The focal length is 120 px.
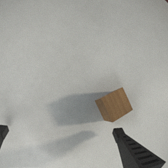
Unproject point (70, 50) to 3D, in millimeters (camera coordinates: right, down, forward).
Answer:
(-15, -38, 137)

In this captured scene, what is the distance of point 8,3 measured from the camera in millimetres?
142

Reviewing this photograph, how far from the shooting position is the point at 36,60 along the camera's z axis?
5.04 inches

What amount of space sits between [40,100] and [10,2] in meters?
0.171

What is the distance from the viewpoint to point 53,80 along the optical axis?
0.126 m

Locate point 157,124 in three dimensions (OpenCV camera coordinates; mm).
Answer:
(99, 51, 136)

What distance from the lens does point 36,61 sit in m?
0.128

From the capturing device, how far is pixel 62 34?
140 mm

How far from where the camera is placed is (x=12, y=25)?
0.133 meters

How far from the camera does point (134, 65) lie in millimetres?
147

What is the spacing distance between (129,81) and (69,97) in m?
0.074

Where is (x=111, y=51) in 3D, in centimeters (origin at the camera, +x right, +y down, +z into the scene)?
(3.4, -4.1, 14.6)

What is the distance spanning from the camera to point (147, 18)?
177 millimetres

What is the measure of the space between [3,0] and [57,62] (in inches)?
6.42

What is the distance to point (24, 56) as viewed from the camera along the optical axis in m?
0.126
